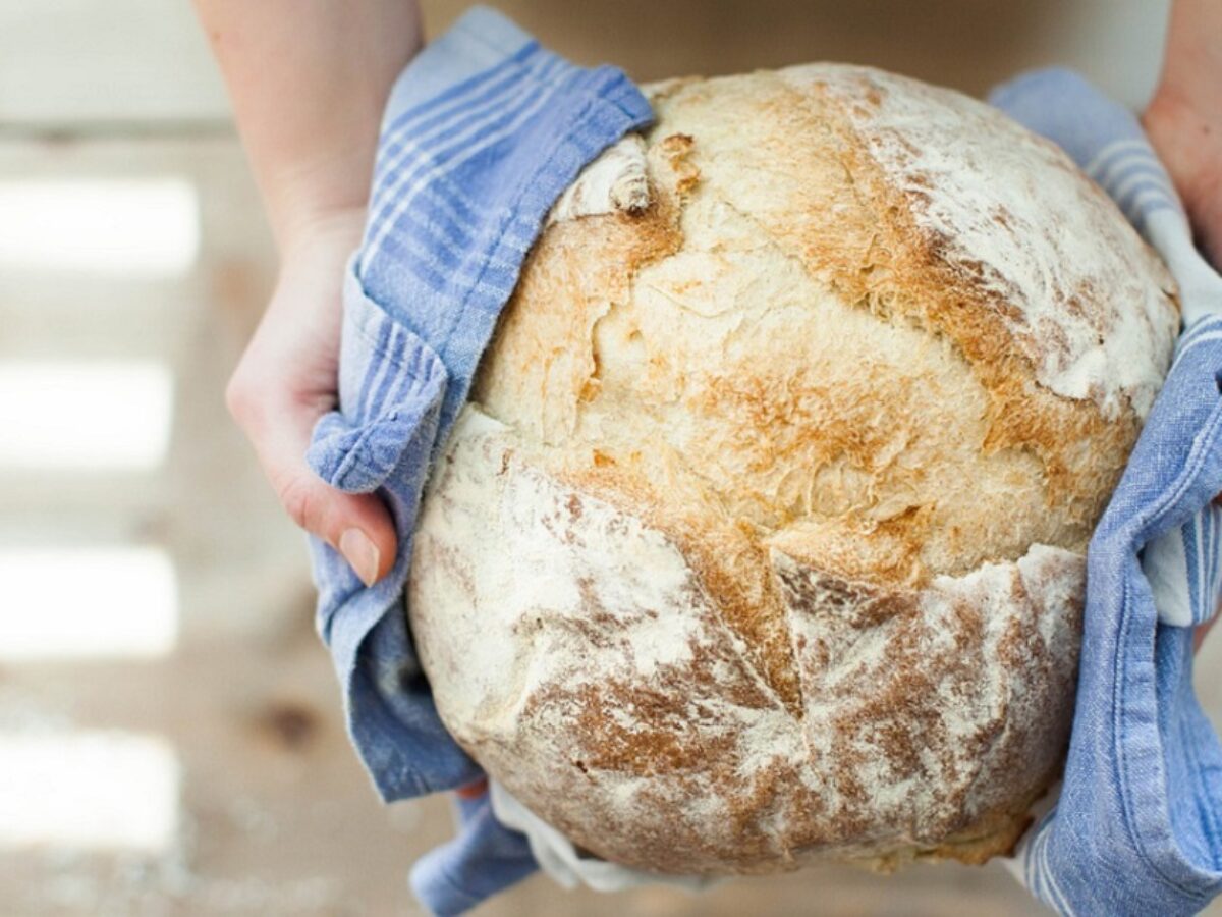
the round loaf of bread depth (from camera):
587 millimetres
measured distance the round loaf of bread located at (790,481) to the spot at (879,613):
48 millimetres
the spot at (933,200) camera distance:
598 millimetres
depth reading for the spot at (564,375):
604 millimetres
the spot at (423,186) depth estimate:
638 millimetres
